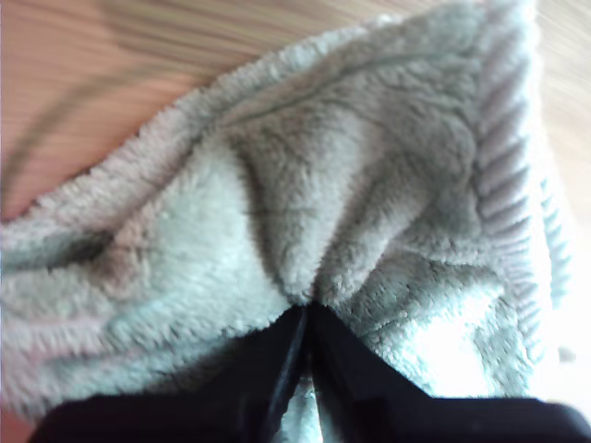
Q: Depth to the tea towel seen at (305,185), please.
A: 4.4 in.
Q: From the viewpoint of this shot, is the ribbed hem seen at (503,185) under 10 in away?
A: Yes.
Q: Of pixel (291,140) and pixel (5,41), which lies nearer to the camera?
A: Pixel (5,41).
Q: Give the depth of pixel (301,380) relative to the camera.
A: 4.5 in.
Q: Determine the distance from the tea towel seen at (305,185) to the ribbed hem seen at (503,185).
A: 2.3 in.
Q: Give the depth of pixel (271,188) relative to the camera.
A: 4.5 in.
Q: For the log: distance between pixel (137,166) and pixel (5,41)?
A: 1.4 in.
